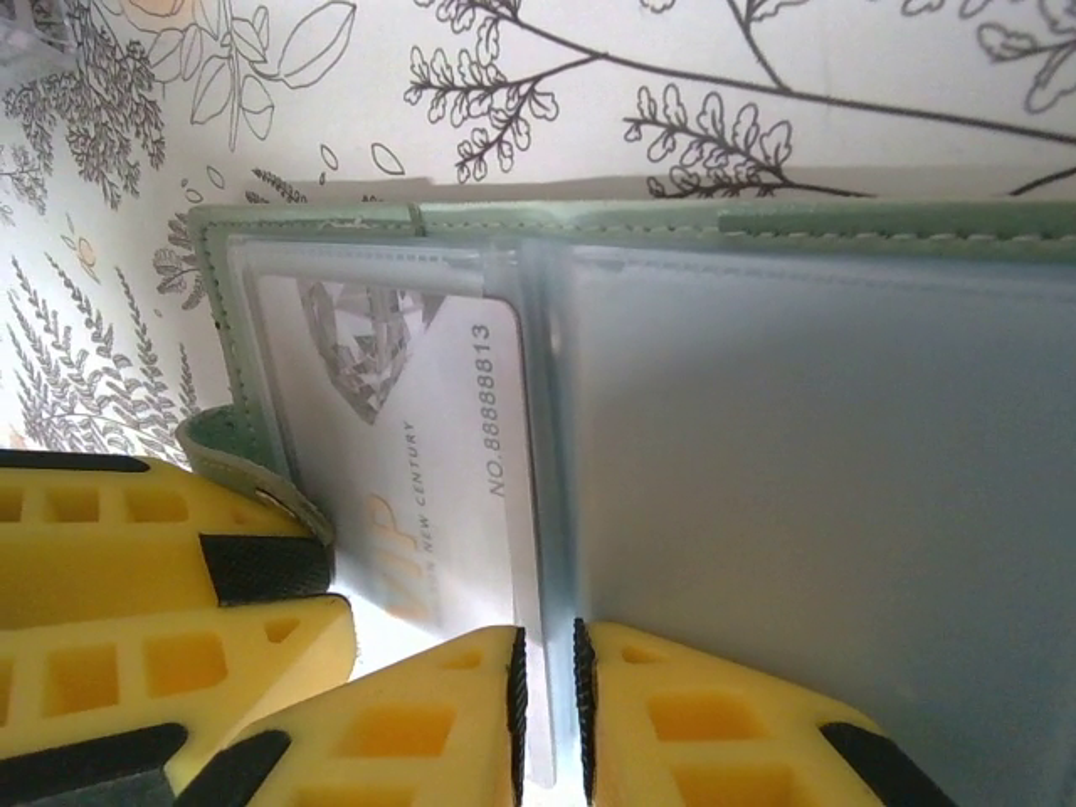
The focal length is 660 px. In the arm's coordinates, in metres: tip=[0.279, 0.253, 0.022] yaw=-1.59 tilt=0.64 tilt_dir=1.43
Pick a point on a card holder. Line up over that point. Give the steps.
Card holder: at (770, 429)
Going straight down, the gripper lands at: (565, 638)
Gap right in the picture: about 0.026 m
Gap up in the picture: about 0.039 m
Picture right, in the arm's axes = (cos(yaw), sin(yaw)) = (cos(-1.59), sin(-1.59)) = (-0.019, -1.000)
Picture up, in the arm's axes = (-sin(yaw), cos(yaw)) = (1.000, -0.019)
Move = gap right * picture right + gap up * picture up = 0.026 * (-0.019, -1.000) + 0.039 * (1.000, -0.019) = (0.039, -0.027) m
Goal = tip + move = (0.279, 0.253) + (0.039, -0.027) = (0.318, 0.226) m
Length of the move = sqrt(0.039^2 + (-0.027)^2) = 0.047 m
Lined up to begin with (within 0.02 m)? 0.047 >= 0.02, so no
